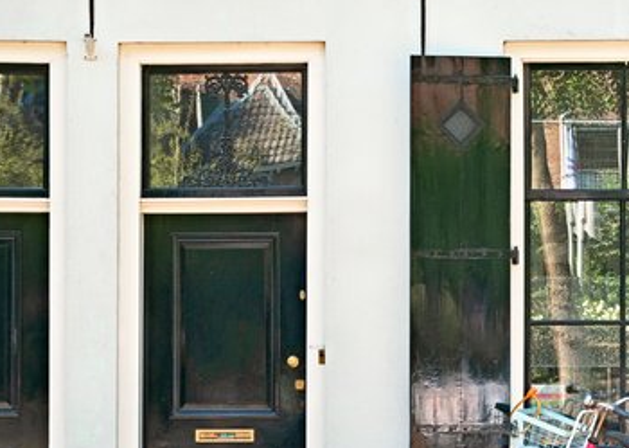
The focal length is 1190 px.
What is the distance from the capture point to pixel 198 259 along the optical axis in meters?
7.16

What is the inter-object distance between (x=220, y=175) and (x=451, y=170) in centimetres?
140

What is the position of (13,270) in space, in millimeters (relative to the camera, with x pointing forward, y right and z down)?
(7176, -1803, 282)

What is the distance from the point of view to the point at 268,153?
715 cm

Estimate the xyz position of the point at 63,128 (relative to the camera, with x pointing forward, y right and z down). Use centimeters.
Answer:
(707, -147, -56)

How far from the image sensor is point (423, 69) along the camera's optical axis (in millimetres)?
6811

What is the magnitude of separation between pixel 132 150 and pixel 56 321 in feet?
3.61

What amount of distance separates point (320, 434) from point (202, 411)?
73cm

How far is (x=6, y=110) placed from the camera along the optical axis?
7221 mm

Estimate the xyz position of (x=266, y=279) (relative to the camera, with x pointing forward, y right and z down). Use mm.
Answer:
(7127, -285, 335)

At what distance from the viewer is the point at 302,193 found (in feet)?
23.2

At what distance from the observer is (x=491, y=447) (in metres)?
6.71

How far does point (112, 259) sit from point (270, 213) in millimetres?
968

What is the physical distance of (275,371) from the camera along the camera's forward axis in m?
7.08

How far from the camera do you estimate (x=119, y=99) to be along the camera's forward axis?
7063 millimetres

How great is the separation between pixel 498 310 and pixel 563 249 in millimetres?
586

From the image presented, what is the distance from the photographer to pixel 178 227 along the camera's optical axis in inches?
282

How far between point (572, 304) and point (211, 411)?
2.24m
